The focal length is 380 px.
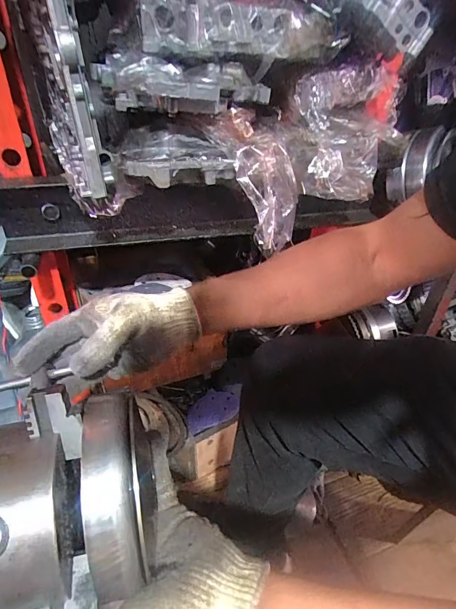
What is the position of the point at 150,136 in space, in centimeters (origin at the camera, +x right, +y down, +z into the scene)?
(-9.5, -20.6, 47.1)

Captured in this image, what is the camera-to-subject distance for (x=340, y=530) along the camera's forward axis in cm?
76.2

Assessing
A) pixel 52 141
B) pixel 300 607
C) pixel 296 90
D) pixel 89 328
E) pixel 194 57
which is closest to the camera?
pixel 300 607

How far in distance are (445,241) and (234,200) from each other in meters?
0.366

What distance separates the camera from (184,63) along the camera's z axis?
1.448 feet

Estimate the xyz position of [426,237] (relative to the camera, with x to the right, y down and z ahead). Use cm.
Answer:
(18.7, -6.3, 36.2)

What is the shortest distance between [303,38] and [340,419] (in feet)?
1.486

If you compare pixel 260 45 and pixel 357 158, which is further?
pixel 357 158

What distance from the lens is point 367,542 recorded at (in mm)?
750

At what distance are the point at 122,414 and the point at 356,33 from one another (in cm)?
53.7

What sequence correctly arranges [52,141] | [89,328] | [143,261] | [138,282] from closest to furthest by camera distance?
[89,328] < [52,141] < [138,282] < [143,261]

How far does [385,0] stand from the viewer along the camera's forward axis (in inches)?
17.61

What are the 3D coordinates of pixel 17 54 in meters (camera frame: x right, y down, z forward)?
(-0.327, -0.387, 0.594)

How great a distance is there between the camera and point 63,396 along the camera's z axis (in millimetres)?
259

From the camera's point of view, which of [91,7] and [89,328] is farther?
[91,7]

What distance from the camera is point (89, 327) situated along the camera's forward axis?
0.381m

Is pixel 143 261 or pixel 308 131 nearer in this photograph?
pixel 308 131

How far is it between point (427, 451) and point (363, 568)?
0.470m

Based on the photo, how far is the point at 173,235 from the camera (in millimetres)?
622

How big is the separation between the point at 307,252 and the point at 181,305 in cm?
15.3

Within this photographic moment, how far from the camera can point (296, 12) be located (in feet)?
1.479

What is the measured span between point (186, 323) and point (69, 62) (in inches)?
11.66

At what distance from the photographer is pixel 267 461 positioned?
501mm
